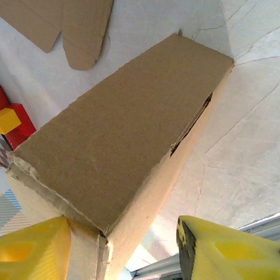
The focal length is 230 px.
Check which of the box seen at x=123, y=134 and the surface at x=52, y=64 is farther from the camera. the surface at x=52, y=64
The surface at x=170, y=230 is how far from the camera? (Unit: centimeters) ~39.4 centimeters
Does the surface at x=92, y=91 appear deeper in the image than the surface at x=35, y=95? no
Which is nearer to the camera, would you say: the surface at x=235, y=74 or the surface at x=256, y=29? the surface at x=256, y=29
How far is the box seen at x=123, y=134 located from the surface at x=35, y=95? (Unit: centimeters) ~31.7 centimeters
